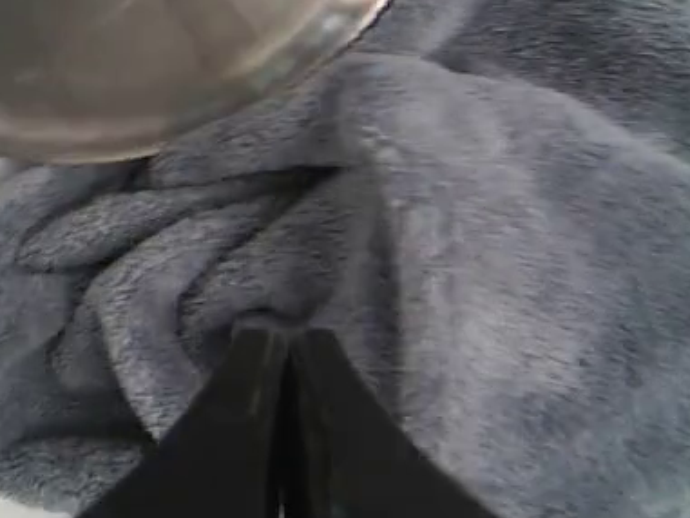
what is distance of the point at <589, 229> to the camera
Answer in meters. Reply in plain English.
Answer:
The distance between the lens and the point at <589, 229> is 0.209 m.
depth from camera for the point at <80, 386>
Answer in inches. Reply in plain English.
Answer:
In camera coordinates, the point at <80, 386> has a depth of 11.2 in.
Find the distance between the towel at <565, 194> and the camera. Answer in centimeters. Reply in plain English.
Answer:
The z-distance from the camera to the towel at <565, 194> is 20.9 cm.
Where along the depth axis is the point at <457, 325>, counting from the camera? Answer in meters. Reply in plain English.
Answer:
Measured from the camera, the point at <457, 325> is 0.199 m away.
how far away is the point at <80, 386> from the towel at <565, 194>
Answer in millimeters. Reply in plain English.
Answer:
The distance of the towel at <565, 194> from the point at <80, 386> is about 164 mm.
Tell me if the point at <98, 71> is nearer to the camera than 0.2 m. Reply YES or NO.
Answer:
NO
